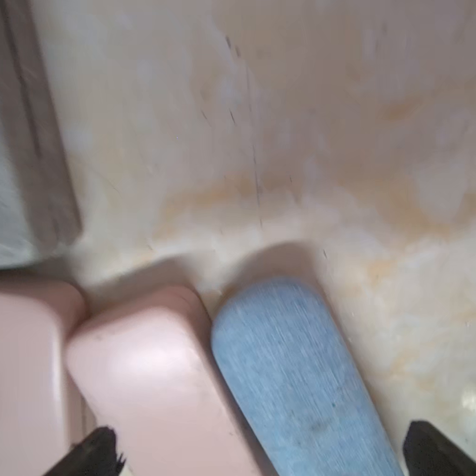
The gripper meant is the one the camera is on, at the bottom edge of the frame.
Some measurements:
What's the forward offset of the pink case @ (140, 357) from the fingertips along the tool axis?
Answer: about 58 mm
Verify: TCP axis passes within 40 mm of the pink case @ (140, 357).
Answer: no
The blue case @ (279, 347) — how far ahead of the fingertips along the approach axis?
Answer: about 57 mm
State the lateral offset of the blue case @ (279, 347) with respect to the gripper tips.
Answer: right 9 mm
